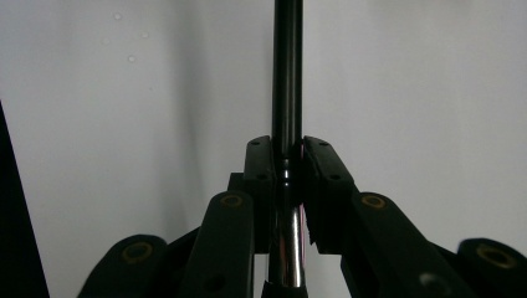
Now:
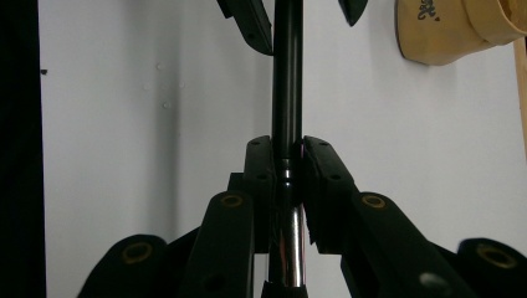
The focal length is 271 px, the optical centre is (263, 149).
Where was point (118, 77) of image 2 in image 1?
[73, 33]
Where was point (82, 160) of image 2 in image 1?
[52, 127]
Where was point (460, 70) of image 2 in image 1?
out of view
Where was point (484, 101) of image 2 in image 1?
[509, 14]
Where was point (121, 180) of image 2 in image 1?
[97, 144]
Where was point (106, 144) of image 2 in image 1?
[74, 108]
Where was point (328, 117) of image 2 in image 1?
[320, 53]
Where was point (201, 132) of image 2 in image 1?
[177, 84]
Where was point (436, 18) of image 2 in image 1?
out of view
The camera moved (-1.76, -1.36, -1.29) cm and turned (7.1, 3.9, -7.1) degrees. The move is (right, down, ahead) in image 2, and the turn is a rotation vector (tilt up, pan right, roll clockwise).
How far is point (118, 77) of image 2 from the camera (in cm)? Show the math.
Match in image 1: (73, 33)
Lens distortion: small
Corrected for the turn = (73, 33) rotated by (-7.1, -3.9, 7.1) degrees = (69, 43)
Parallax in x = 69 - 118 = -49 px
Pixels from centre = 69 - 263 = -194 px
Depth = (focal length × move right - pixels from centre × move ahead) / parallax = (271 × (-1.76) - (-194) × (-1.29)) / (-49) = (-476.96 - 250.26) / (-49) = -727.22 / (-49) = 14.8 cm
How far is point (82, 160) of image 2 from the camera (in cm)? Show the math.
Match in image 1: (52, 127)
Lens distortion: small
Corrected for the turn = (52, 127) rotated by (-7.1, -3.9, 7.1) degrees = (25, 132)
Parallax in x = 25 - 82 = -57 px
Pixels from centre = 25 - 263 = -238 px
Depth = (focal length × move right - pixels from centre × move ahead) / parallax = (271 × (-1.76) - (-238) × (-1.29)) / (-57) = (-476.96 - 307.02) / (-57) = -783.98 / (-57) = 13.8 cm
